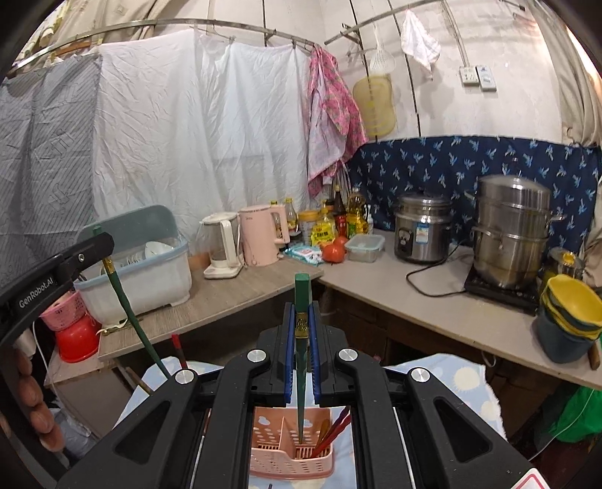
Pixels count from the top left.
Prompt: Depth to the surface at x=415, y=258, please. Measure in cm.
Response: 84.9

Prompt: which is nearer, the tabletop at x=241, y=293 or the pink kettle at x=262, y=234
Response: tabletop

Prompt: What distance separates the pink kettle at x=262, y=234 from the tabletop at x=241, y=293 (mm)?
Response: 267

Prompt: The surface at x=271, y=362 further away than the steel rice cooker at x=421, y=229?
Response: No

